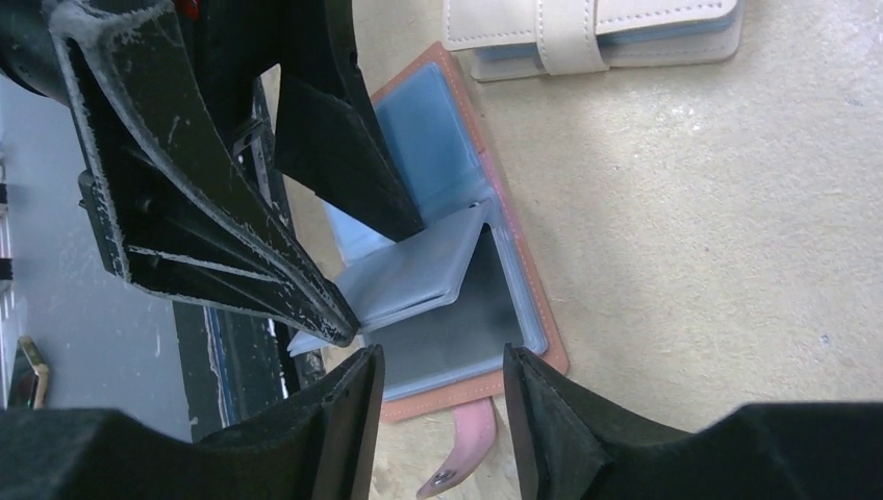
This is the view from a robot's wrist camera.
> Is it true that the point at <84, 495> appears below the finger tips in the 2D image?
yes
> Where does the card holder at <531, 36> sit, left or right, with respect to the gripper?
right
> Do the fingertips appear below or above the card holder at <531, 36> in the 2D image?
below
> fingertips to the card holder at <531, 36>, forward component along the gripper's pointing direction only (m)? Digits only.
0.09
